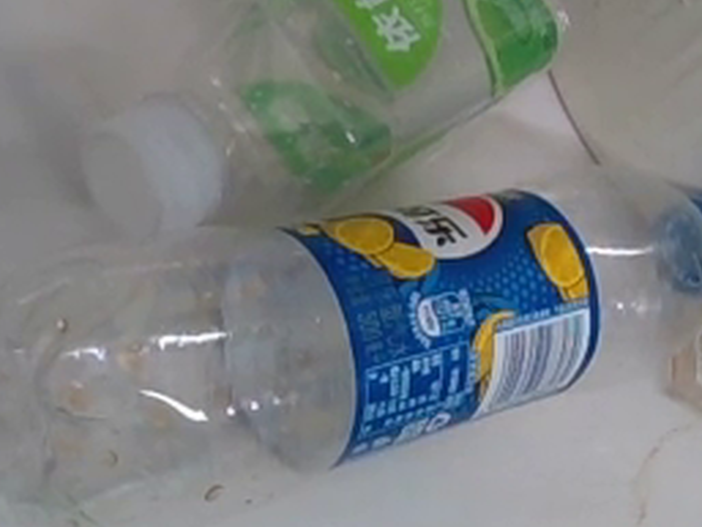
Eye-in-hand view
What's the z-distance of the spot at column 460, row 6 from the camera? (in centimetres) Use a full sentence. The estimated depth of the spot at column 460, row 6 from the camera is 28.9 centimetres.
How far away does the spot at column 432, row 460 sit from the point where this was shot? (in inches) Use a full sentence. The spot at column 432, row 460 lies at roughly 11.8 inches from the camera.
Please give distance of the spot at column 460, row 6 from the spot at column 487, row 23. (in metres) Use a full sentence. The segment joining the spot at column 460, row 6 and the spot at column 487, row 23 has a length of 0.010 metres.
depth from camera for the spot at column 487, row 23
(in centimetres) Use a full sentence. In this image, the depth of the spot at column 487, row 23 is roughly 29.3 centimetres.
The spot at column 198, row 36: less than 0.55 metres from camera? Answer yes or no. yes
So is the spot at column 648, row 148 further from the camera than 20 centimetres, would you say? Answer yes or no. yes
